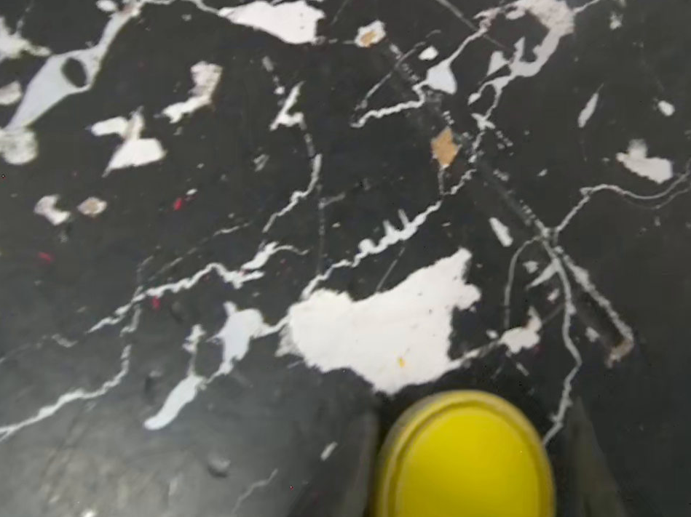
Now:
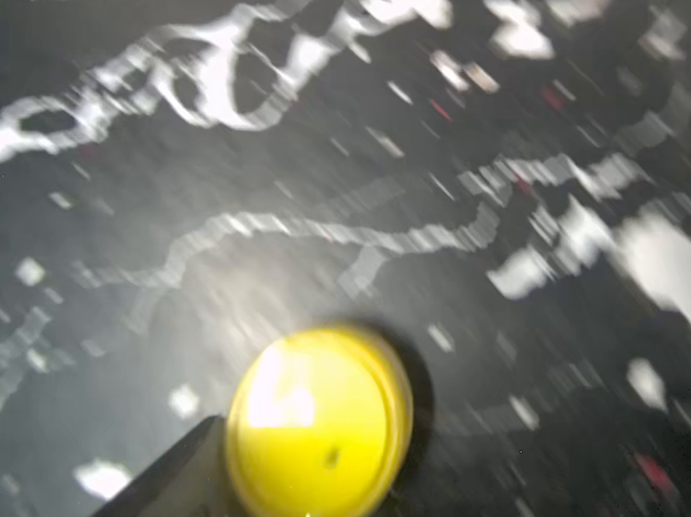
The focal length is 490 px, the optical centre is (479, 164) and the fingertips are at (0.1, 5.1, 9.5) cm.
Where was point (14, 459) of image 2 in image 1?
out of view
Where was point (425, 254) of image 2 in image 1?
[43, 420]
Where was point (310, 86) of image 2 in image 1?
out of view
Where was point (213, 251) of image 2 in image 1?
out of view
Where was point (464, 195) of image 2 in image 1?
[84, 337]
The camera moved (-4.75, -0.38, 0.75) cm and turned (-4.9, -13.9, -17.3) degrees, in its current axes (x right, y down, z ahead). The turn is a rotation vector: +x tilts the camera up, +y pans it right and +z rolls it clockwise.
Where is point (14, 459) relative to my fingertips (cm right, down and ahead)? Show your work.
Match in image 1: out of view, so can't triangulate
Depth by eye ≈ 8.9 cm
Right of the camera ≈ -8.4 cm
Down from the camera ≈ 5.0 cm
Offset = (right, down, depth) - fingertips = (-8.4, 5.0, 8.9) - (0.1, 5.1, 9.5) = (-8.5, -0.1, -0.6) cm
Is that point where the fingertips would close? no
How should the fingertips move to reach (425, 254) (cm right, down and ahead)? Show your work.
Match in image 1: (43, 420)
Lens distortion: small
Without the rotation = (43, 420) rotated by (4.9, 13.9, 17.3) degrees = (191, 235)
Disparity in x = 191 - 425 = -234 px
Pixels from centre = 191 - 479 = -288 px
Depth = (focal length × move right - pixels from centre × move ahead) / disparity = (490 × (-4.75) - (-288) × 0.75) / (-234) = (-2327.5 - (-216)) / (-234) = -2111.5 / (-234) = 9.0 cm
Right of the camera ≈ -1.0 cm
Down from the camera ≈ 1.5 cm
Offset = (right, down, depth) - fingertips = (-1.0, 1.5, 9.0) - (0.1, 5.1, 9.5) = (-1.1, -3.6, -0.5) cm
Is that point where the fingertips would close? no
